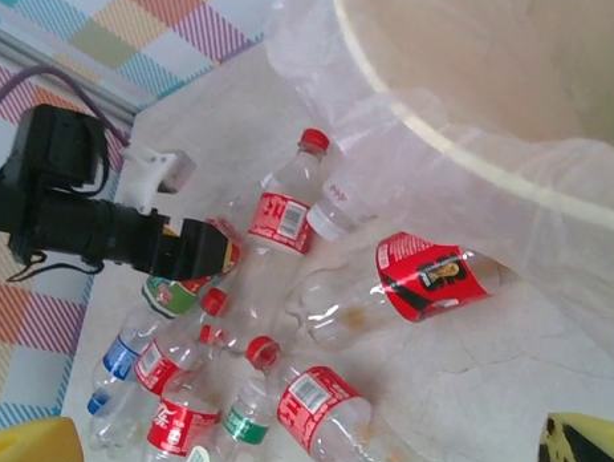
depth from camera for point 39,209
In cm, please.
approx. 42.4 centimetres

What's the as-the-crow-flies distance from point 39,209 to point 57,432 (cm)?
approx. 38.7 centimetres

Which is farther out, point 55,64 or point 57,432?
point 55,64

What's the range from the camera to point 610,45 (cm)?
approx. 27.5 centimetres

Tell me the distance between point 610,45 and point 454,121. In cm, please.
approx. 22.9 centimetres

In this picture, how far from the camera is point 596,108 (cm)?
approx. 28.9 centimetres

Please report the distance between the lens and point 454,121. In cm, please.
approx. 10.1 centimetres

